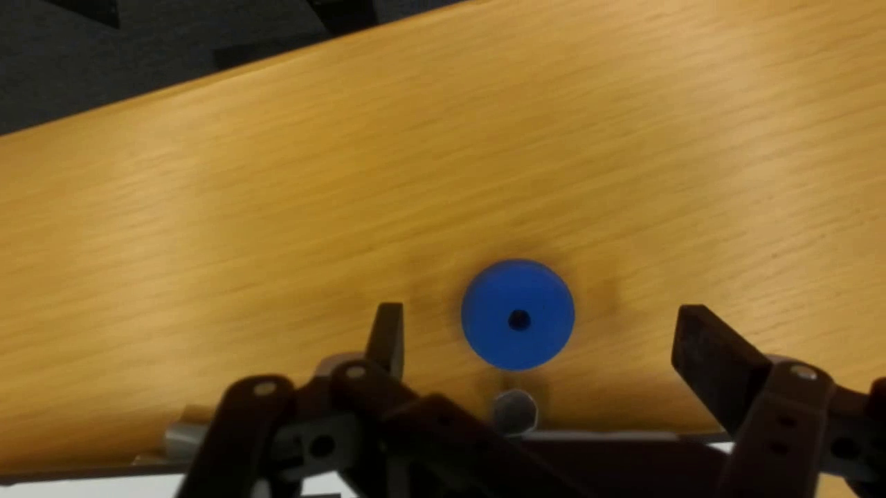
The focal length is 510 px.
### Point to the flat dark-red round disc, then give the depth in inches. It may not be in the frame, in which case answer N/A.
N/A

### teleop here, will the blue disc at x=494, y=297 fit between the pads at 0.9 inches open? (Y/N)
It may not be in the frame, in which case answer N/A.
N

